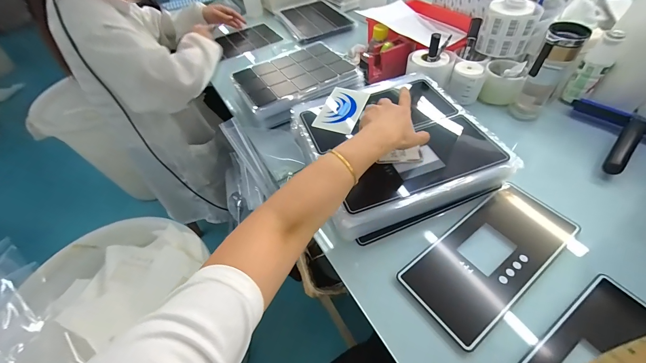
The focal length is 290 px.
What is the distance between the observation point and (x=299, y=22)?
1.126m

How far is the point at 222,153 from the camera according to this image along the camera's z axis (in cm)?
97.7

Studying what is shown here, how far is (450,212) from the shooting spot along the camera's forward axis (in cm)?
50.0

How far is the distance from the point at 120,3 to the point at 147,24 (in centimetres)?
36.9

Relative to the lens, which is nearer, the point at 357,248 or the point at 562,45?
the point at 357,248

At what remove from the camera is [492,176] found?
462mm

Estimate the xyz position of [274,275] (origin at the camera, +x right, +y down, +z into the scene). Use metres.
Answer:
(-0.048, 0.093, 0.284)

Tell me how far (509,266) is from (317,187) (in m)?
0.322

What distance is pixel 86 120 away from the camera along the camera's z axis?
4.261 ft

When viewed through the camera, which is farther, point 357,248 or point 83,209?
point 83,209

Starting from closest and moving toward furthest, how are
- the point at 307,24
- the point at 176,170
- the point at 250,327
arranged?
the point at 250,327
the point at 176,170
the point at 307,24

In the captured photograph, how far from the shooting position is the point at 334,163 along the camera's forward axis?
364 millimetres

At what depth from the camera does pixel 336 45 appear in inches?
39.80

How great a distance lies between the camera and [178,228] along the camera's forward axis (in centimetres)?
82.1

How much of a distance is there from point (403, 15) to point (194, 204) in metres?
1.000

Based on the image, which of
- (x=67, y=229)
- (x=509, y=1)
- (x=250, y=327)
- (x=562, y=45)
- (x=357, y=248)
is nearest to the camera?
(x=250, y=327)

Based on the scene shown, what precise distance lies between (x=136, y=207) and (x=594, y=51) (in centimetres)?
174.8

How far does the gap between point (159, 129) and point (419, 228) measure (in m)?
0.776

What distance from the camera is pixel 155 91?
2.452 feet

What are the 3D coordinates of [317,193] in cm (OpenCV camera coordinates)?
(-0.7, 1.4, 34.3)

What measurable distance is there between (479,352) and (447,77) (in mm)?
561

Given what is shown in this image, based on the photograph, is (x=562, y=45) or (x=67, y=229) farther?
(x=67, y=229)

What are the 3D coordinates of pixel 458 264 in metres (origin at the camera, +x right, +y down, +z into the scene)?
(0.209, 0.127, 0.443)
